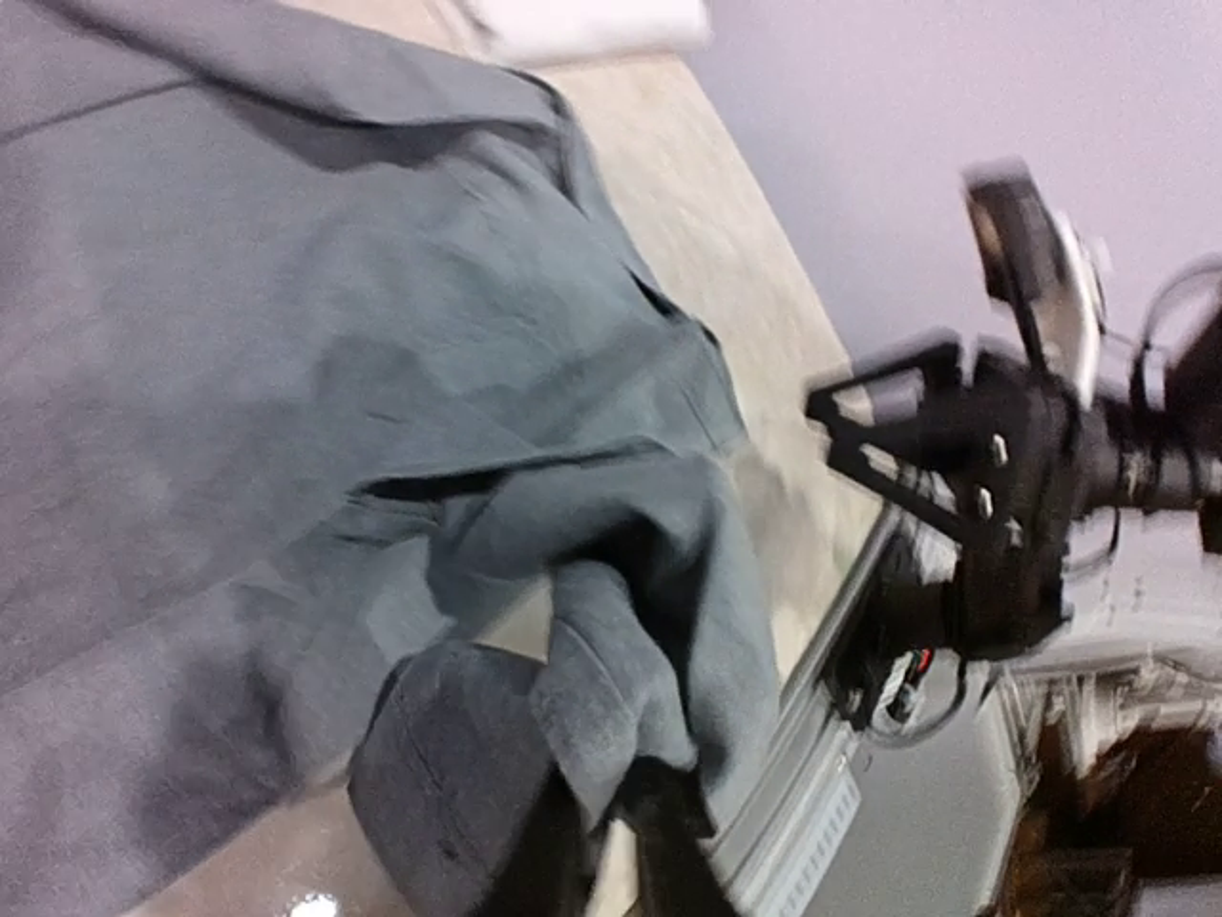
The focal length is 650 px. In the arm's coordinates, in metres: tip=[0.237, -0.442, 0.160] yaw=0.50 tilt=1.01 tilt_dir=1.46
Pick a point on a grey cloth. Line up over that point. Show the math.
Grey cloth: at (350, 367)
Where the gripper would land: (317, 708)
Error right in the image: about 0.001 m
Error up in the image: about 0.128 m
Image right, in the arm's axes = (cos(yaw), sin(yaw)) = (cos(0.50), sin(0.50)) = (0.878, 0.479)
Image up, in the arm's axes = (-sin(yaw), cos(yaw)) = (-0.479, 0.878)
Move = error right * image right + error up * image up = 0.001 * (0.878, 0.479) + 0.128 * (-0.479, 0.878) = (-0.060, 0.113) m
Target = tip + move = (0.237, -0.442) + (-0.060, 0.113) = (0.177, -0.329) m
Length of the move = sqrt((-0.060)^2 + 0.113^2) = 0.128 m
Lined up to begin with (within 0.02 m)? 0.128 >= 0.02, so no
